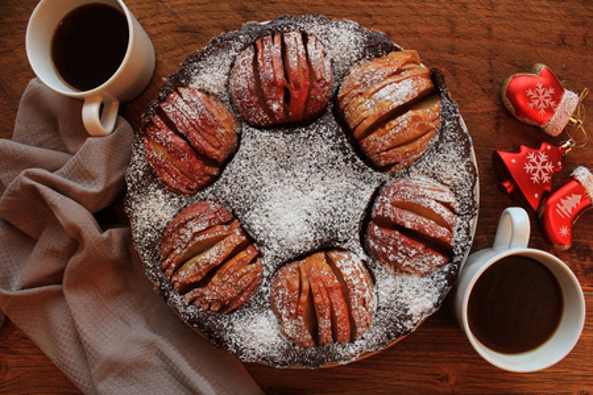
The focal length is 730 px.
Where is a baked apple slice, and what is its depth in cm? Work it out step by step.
Pixel: (392, 109)
Opposite edges: (385, 55), (398, 169)
Size in the image = sqrt((398 - 385)^2 + (169 - 55)^2) = 115 px
Physical size ≈ 8.3 cm
Depth = focal length * physical size / size in the image = 730 * 8.3 / 115 = 52.7 cm
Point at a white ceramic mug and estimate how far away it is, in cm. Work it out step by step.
Pixel: (558, 267)
Opposite edges: (501, 216), (548, 366)
Size in the image = sqrt((548 - 501)^2 + (366 - 216)^2) = 157 px
Physical size ≈ 11.8 cm
Depth = focal length * physical size / size in the image = 730 * 11.8 / 157 = 54.9 cm
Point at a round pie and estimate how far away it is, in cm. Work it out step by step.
Pixel: (302, 192)
Opposite edges: (257, 361), (347, 21)
Size in the image = sqrt((347 - 257)^2 + (361 - 21)^2) = 352 px
Physical size ≈ 26.1 cm
Depth = focal length * physical size / size in the image = 730 * 26.1 / 352 = 54.1 cm
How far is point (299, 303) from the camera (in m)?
0.525
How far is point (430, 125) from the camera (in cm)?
53.2
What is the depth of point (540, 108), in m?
0.592
